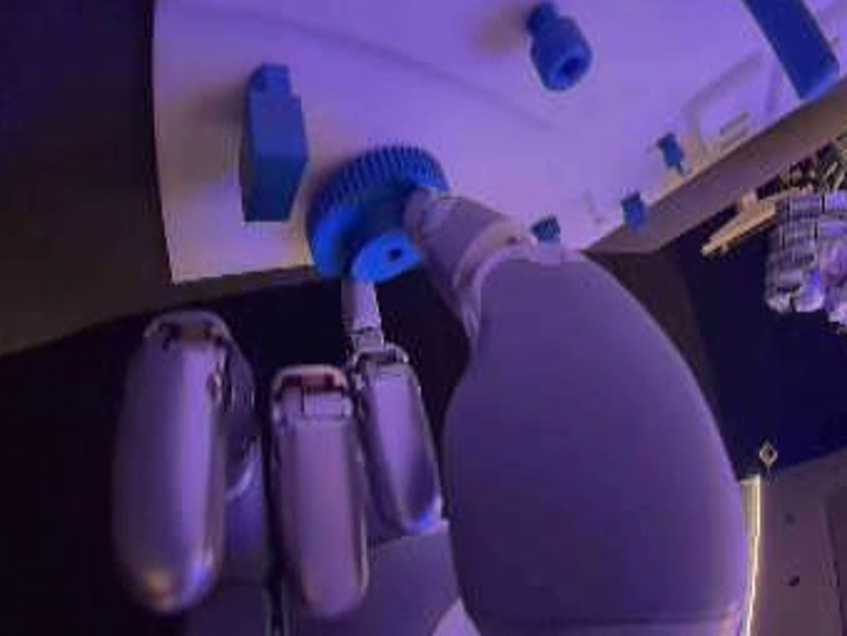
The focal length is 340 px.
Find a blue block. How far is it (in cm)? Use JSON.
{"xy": [275, 140], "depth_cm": 5.9}
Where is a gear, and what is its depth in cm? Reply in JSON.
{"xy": [374, 210], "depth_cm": 11.2}
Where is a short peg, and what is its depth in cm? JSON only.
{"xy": [559, 43], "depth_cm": 6.0}
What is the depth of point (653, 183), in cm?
24.5
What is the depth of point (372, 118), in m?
0.092
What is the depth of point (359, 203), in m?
0.108
